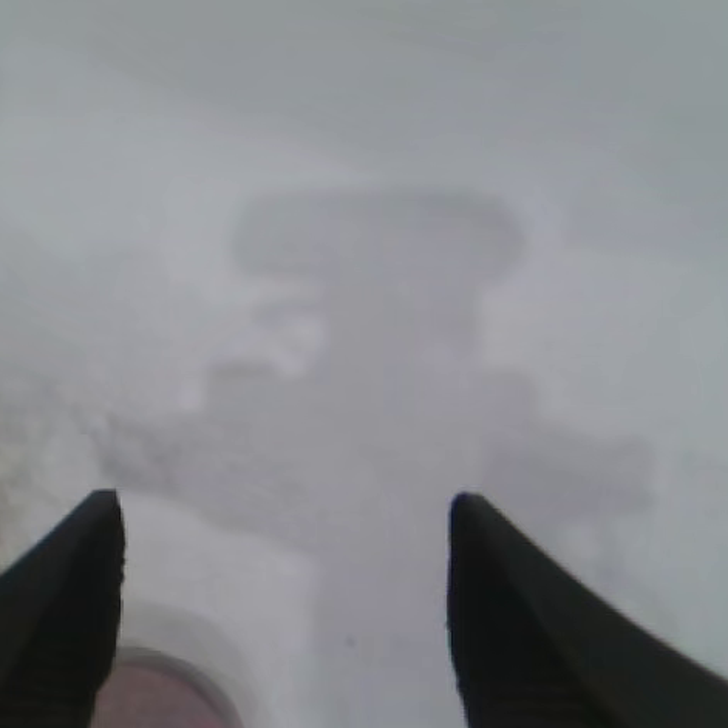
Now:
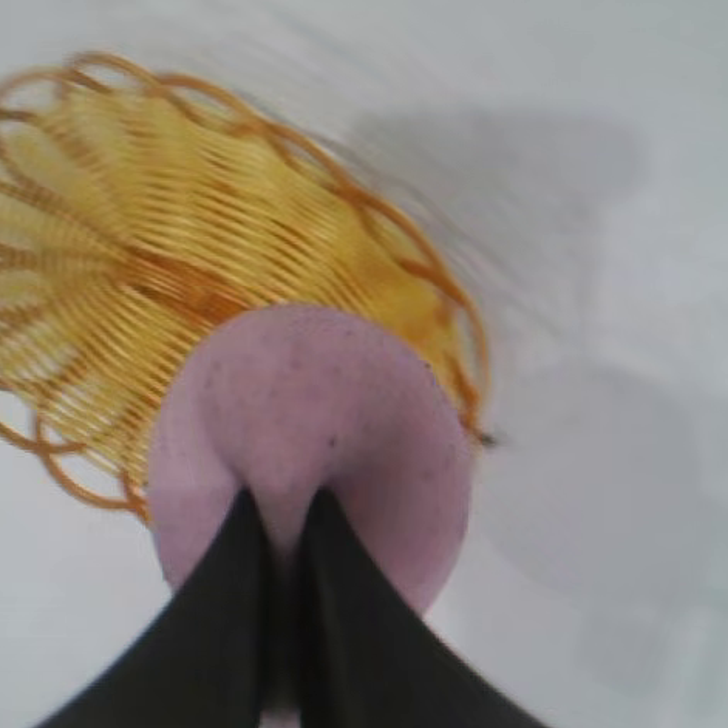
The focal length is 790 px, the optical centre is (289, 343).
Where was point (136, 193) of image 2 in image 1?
out of view
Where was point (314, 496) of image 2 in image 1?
moved
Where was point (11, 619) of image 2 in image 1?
out of view
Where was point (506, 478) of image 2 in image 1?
hidden
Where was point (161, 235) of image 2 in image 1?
out of view
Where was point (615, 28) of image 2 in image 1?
[47, 253]
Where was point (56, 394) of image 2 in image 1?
out of view
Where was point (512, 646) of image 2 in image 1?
out of view
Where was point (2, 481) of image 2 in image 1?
out of view
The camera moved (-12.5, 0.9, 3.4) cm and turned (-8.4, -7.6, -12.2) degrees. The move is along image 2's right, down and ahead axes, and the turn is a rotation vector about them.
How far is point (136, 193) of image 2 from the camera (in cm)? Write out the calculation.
In image 1: out of view, so can't triangulate
Depth ≈ 24.6 cm
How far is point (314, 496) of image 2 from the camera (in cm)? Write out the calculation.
In image 1: it moved, so can't triangulate
Depth ≈ 11.6 cm
